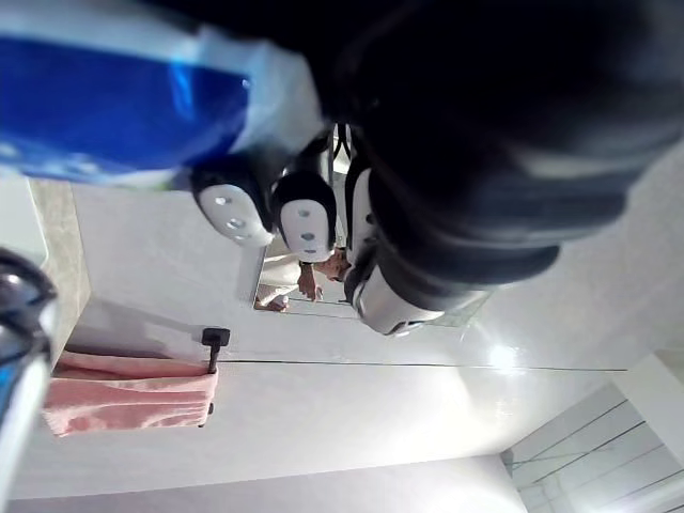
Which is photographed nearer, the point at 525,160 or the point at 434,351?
the point at 525,160

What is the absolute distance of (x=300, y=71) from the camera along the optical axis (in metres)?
0.068

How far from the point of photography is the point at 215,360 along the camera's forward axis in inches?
30.50

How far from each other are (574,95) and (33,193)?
1.769ft

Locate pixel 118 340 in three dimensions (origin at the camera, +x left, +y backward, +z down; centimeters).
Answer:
(51.4, -72.3, 15.6)

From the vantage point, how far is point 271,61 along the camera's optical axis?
66 mm

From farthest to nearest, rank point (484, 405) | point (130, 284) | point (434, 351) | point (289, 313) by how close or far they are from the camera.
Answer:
point (484, 405), point (434, 351), point (289, 313), point (130, 284)

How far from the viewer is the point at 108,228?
54.8cm

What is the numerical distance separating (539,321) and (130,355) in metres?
1.167

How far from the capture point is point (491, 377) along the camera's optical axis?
1.268 m

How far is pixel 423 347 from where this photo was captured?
41.21 inches

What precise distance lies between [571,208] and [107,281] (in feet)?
2.457

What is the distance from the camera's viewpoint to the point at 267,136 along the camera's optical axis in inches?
3.17

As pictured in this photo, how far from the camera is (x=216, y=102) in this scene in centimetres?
7.3

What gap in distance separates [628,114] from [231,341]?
2.864 feet

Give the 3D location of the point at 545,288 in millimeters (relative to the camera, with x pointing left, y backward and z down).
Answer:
(-553, -931, 53)

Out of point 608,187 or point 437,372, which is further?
point 437,372

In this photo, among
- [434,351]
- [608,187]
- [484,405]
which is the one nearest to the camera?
[608,187]

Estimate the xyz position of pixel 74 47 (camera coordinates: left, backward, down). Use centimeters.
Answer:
(4.7, -5.4, -3.7)

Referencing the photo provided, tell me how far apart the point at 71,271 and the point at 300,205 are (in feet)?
2.002

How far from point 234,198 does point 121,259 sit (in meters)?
0.634

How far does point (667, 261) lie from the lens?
3.300 ft

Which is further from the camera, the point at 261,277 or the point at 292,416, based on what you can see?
the point at 292,416
